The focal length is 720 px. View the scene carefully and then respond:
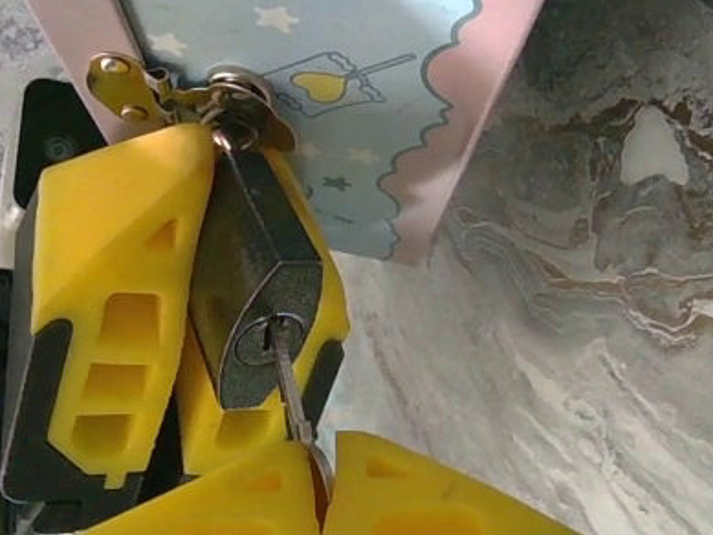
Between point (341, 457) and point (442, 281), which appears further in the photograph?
point (442, 281)

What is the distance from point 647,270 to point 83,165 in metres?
0.124

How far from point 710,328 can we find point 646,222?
0.028 m

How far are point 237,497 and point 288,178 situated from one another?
61 millimetres

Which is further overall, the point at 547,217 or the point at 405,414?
the point at 405,414

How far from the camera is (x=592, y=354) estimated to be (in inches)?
7.44

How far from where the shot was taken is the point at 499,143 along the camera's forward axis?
22.9cm

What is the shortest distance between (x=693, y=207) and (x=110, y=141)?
11.9 centimetres

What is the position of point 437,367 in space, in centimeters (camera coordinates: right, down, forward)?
(3.1, 3.8, 28.7)

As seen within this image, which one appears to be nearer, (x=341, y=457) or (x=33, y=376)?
(x=341, y=457)

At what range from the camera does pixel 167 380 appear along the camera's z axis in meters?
0.124

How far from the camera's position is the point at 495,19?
0.092m

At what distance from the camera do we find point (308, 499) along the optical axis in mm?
76

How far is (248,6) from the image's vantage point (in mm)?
99

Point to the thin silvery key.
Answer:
[294,409]

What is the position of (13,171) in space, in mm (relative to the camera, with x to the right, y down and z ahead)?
(-92, -26, 185)

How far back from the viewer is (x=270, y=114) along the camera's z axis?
0.120 meters

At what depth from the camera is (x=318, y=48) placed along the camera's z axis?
10.6 centimetres
